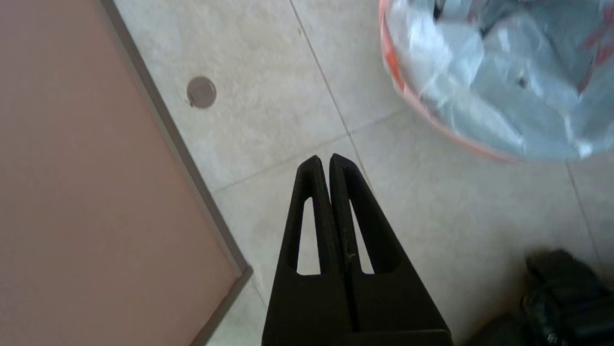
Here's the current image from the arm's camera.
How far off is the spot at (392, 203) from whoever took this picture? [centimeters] I'd estimate 64.7 centimetres.
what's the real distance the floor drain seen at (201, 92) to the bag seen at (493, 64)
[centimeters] Roughly 50.7 centimetres in a straight line.
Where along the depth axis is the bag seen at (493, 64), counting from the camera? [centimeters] 34.5 centimetres.
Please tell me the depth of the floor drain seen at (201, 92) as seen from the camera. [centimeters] 67.5 centimetres or so.
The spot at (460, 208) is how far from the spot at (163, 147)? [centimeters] My estimate is 55.1 centimetres.
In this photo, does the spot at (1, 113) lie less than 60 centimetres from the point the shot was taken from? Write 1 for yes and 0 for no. 1
